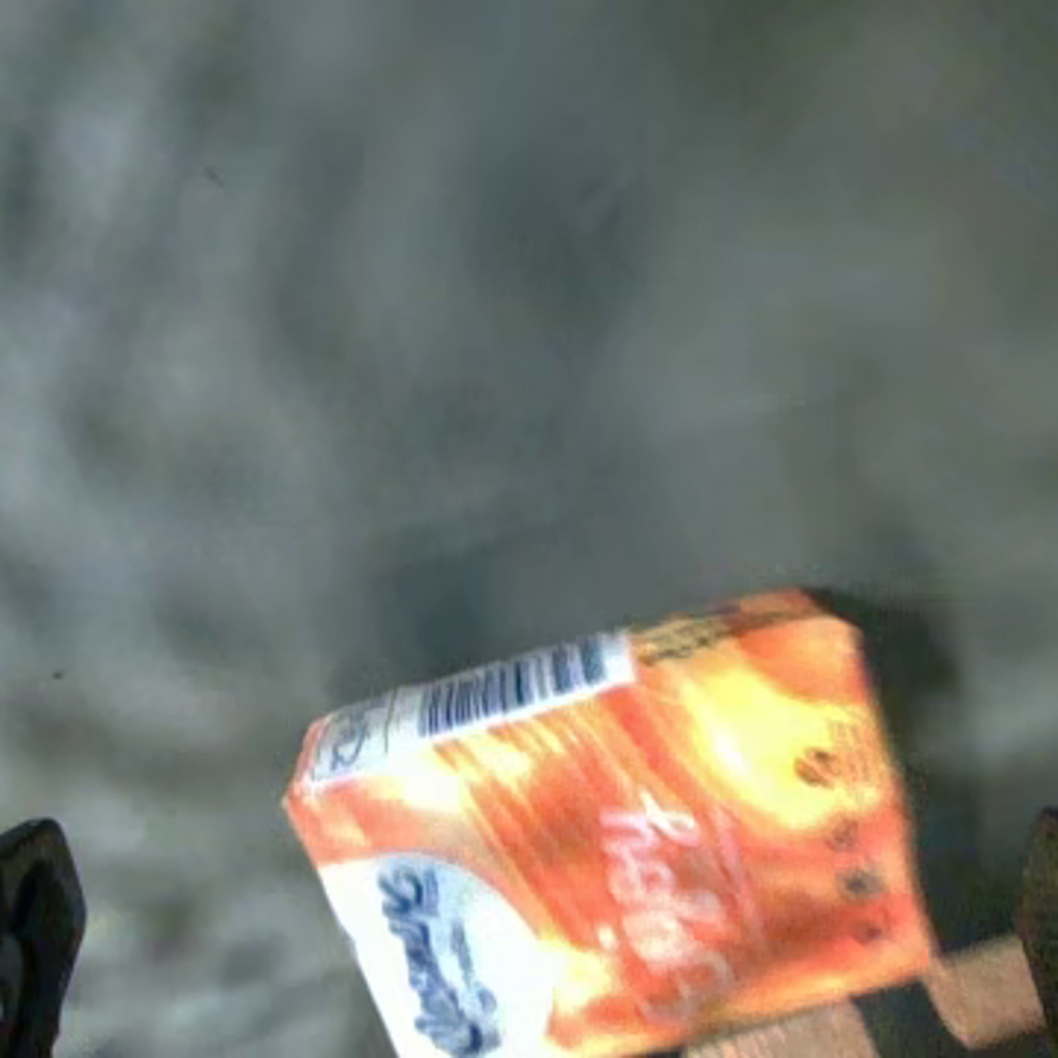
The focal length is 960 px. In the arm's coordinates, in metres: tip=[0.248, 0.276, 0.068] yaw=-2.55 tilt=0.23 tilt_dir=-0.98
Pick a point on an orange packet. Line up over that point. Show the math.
Orange packet: pixel (612, 839)
Spot straight below the gripper: (547, 794)
Offset right in the picture: about 0.007 m
Offset up in the picture: about -0.005 m
Picture right, in the arm's axes = (cos(yaw), sin(yaw)) = (cos(-2.55), sin(-2.55)) = (-0.830, -0.558)
Picture up, in the arm's axes = (-sin(yaw), cos(yaw)) = (0.558, -0.830)
Move = offset right * picture right + offset up * picture up = 0.007 * (-0.830, -0.558) + (-0.005) * (0.558, -0.830) = (-0.009, 0.000) m
Goal = tip + move = (0.248, 0.276) + (-0.009, 0.000) = (0.239, 0.276) m
Length of the move = sqrt((-0.009)^2 + 0.000^2) = 0.009 m
Lined up to begin with (within 0.02 m)? 0.009 < 0.02, so yes
